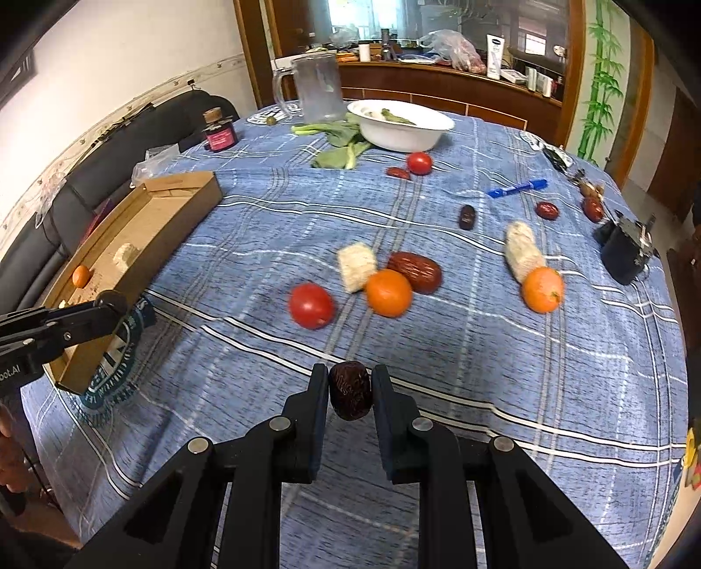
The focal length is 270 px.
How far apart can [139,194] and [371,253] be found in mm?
423

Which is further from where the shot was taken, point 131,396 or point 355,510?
point 131,396

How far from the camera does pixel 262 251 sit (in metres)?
0.236

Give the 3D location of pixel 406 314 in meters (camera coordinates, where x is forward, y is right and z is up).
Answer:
(0.188, 0.043, -0.009)

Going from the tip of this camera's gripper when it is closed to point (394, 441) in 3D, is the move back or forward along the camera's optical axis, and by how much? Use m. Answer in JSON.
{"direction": "back", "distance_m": 0.061}

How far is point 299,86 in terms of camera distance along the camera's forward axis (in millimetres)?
351

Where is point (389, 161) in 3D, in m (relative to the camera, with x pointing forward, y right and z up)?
(0.318, 0.057, 0.185)

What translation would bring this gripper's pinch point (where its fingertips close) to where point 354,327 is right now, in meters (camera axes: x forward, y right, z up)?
(0.056, 0.005, 0.019)

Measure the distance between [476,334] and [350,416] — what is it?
111mm

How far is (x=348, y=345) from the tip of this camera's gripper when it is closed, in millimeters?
49

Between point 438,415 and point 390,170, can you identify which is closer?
point 438,415

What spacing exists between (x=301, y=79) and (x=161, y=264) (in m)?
0.371

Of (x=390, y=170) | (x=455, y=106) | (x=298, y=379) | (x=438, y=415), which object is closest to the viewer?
(x=438, y=415)

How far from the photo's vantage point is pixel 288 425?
7.2cm

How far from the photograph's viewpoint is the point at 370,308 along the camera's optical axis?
0.634ft

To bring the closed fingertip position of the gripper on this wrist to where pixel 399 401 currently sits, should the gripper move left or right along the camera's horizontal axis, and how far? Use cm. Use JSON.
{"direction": "right", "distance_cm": 1.7}

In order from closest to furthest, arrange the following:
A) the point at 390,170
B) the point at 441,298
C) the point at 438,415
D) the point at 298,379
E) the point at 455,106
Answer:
the point at 438,415 → the point at 298,379 → the point at 441,298 → the point at 390,170 → the point at 455,106

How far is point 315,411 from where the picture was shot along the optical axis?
0.264 feet

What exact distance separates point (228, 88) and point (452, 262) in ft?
5.429

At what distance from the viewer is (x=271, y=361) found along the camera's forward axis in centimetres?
17.5

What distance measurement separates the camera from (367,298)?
0.183 metres

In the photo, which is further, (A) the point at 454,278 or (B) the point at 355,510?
(A) the point at 454,278

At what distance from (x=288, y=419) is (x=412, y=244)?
0.186 meters

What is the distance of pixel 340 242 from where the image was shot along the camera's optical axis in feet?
0.759

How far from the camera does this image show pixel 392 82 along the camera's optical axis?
699 millimetres

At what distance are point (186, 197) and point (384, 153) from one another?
291mm

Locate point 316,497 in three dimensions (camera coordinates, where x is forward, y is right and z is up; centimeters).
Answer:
(12.2, -1.7, -11.1)
